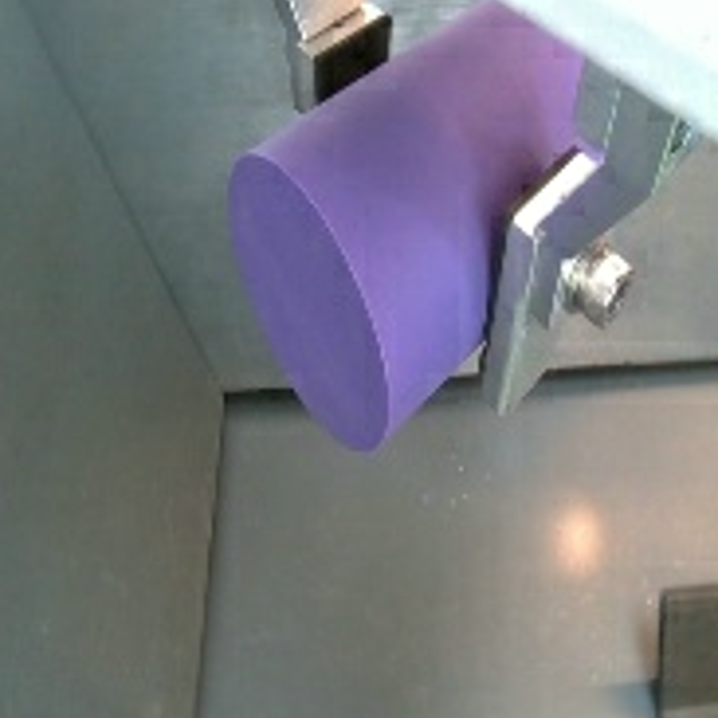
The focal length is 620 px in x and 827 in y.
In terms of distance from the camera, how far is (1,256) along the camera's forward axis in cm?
27.0

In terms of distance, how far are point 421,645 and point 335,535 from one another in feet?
0.201

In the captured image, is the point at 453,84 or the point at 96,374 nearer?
the point at 453,84

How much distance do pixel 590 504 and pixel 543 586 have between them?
48 mm

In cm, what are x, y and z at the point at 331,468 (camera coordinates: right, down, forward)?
(-1.5, 4.5, 33.3)

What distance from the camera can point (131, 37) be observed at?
0.338m

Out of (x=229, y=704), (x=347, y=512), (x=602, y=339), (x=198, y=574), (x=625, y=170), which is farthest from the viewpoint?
(x=602, y=339)

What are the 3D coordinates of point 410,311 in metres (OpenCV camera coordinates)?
(0.010, -0.007, 0.119)

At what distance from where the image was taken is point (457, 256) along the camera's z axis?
124 mm

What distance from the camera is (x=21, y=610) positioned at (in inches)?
8.76

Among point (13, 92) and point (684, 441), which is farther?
point (684, 441)

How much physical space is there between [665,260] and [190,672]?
0.304 metres

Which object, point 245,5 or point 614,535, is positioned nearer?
point 614,535

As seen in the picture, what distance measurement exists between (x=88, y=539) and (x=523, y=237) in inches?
8.33

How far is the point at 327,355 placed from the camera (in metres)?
0.134

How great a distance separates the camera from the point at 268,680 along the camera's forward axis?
0.902 ft

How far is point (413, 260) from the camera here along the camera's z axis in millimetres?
119

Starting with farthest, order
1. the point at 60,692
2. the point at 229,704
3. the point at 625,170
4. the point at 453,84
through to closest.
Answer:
the point at 229,704, the point at 60,692, the point at 453,84, the point at 625,170

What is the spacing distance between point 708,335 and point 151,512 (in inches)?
12.50

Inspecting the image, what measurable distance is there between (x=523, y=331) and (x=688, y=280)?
0.918 feet

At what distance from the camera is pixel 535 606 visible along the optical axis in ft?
0.951

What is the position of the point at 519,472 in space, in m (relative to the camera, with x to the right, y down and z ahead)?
(0.088, 0.047, 0.329)

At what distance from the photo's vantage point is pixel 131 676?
0.246m
